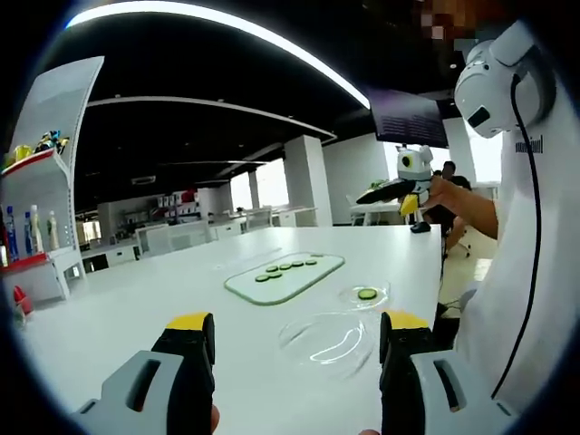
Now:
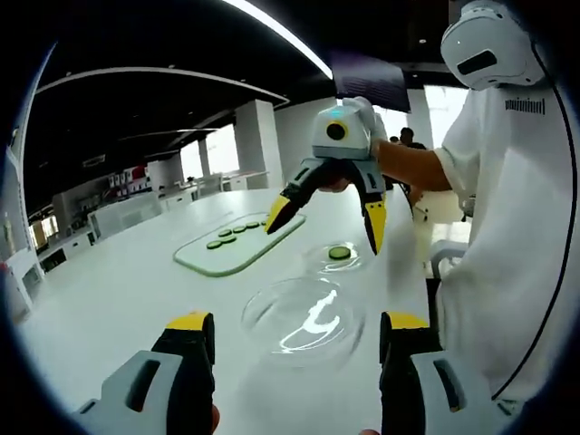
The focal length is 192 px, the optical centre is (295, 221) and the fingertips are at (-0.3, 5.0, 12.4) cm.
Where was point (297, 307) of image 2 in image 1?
[325, 335]
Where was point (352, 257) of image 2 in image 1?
[378, 298]
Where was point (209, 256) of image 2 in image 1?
[257, 287]
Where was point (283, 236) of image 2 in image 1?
[323, 275]
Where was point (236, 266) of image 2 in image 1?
[279, 299]
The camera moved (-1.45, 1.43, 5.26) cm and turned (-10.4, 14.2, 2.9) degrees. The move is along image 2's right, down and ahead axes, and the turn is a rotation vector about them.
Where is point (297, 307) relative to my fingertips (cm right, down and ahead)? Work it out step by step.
Same point in image 1: (325, 335)
Lens distortion: too large to triangulate
Estimated depth ≈ 18.8 cm
Right of the camera ≈ 0.2 cm
Down from the camera ≈ 9.1 cm
Offset = (right, down, depth) − fingertips = (0.2, 9.1, 18.8) − (-0.3, 5.0, 12.4) = (0.5, 4.1, 6.4) cm
Between the fingers? no
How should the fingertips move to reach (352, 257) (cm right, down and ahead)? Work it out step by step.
Same point in image 1: (378, 298)
Lens distortion: too large to triangulate
Estimated depth ≈ 26.8 cm
Right of the camera ≈ 8.3 cm
Down from the camera ≈ 5.3 cm
Offset = (right, down, depth) − fingertips = (8.3, 5.3, 26.8) − (-0.3, 5.0, 12.4) = (8.6, 0.3, 14.4) cm
Between the fingers? no
